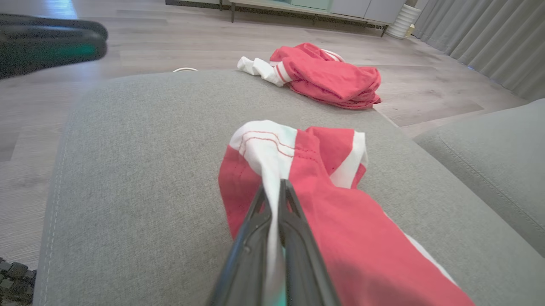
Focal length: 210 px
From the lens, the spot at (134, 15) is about 1.45 m away.
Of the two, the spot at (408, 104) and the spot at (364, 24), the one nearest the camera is the spot at (408, 104).
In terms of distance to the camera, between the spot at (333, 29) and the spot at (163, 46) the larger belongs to the spot at (333, 29).
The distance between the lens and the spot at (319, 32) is 2.06 m.
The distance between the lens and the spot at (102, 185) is 0.19 m.
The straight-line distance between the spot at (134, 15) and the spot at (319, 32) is 1.60 m.
